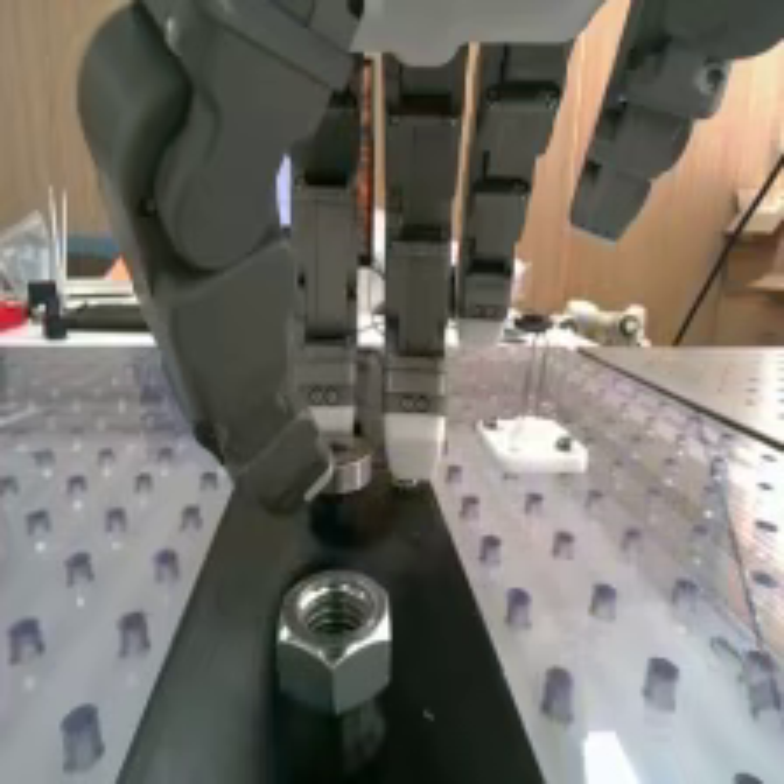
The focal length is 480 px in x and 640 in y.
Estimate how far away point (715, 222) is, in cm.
284.2
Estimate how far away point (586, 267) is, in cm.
269.5
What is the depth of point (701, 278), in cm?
288.8
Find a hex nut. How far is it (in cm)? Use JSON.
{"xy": [337, 656], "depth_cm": 7.2}
